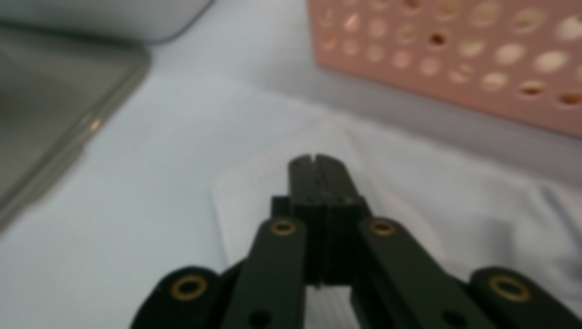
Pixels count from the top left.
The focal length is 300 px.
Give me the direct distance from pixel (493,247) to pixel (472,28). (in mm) Approximately 93mm.
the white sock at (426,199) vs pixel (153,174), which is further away pixel (153,174)
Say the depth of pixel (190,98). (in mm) The camera is 200mm from pixel (190,98).
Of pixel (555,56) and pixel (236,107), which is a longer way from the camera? Pixel (236,107), it's more distant.
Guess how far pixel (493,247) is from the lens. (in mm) About 121mm.
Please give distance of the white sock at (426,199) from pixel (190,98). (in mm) ~156mm
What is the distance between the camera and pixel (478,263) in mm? Looks like 118mm.
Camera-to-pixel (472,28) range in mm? Estimated at 127mm.
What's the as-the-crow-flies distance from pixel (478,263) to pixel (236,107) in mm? They're about 150mm apart.
